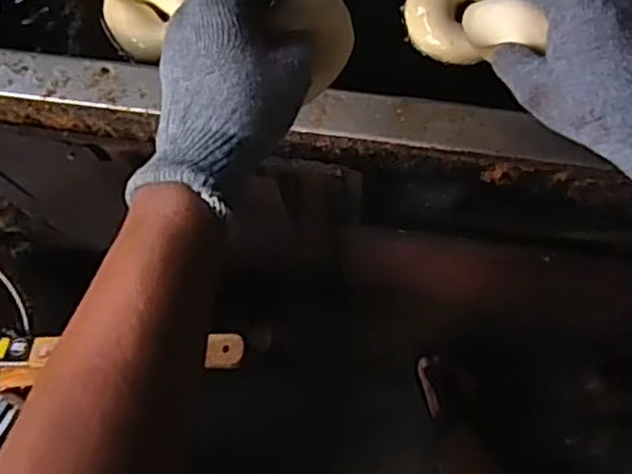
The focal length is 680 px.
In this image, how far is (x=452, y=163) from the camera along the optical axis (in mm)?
570

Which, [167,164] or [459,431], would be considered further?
[459,431]

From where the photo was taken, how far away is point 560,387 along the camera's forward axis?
1.129 metres

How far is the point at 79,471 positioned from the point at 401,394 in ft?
3.328

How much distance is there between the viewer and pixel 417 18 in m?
0.609

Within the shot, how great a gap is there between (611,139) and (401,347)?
35.99 inches

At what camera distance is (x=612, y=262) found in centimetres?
102.2

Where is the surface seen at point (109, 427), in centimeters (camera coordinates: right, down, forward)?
(-7.9, 7.1, 29.2)

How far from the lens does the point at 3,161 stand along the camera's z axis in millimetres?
1297

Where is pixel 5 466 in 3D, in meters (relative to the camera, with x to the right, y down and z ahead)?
(-0.115, 0.082, 0.288)

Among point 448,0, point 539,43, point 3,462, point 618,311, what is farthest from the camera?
point 618,311

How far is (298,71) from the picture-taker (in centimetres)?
36.9

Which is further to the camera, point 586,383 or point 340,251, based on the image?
point 586,383

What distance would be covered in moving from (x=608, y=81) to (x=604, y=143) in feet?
0.117

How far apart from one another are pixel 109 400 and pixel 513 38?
0.982ft

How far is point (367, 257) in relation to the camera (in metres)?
0.808

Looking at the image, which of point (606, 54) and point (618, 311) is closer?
point (606, 54)

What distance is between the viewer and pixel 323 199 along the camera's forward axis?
70.4 centimetres

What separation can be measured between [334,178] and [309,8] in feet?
0.848

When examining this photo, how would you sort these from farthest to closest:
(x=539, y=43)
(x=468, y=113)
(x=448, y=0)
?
(x=448, y=0)
(x=468, y=113)
(x=539, y=43)

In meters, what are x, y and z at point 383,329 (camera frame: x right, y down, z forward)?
(0.122, 0.154, 1.247)

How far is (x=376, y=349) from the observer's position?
4.131 feet

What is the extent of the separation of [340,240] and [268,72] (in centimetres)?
43.2
